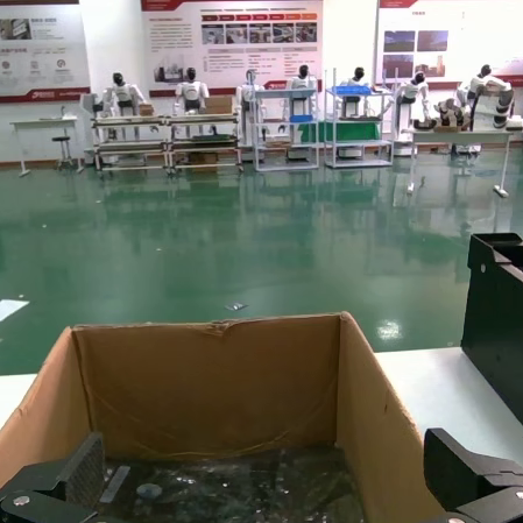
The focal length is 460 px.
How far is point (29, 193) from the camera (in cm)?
522.4
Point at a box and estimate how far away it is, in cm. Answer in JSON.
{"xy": [234, 387], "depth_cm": 40.7}
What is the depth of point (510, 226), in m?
3.572
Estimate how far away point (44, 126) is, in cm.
618.3
